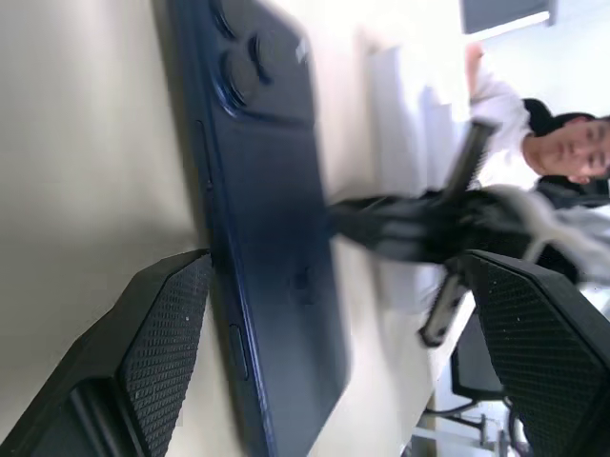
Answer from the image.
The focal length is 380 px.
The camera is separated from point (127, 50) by 97 mm.
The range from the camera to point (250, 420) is 115 mm.
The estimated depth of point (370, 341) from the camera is 230 mm.
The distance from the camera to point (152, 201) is 102 mm.
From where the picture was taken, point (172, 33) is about 109 mm away.
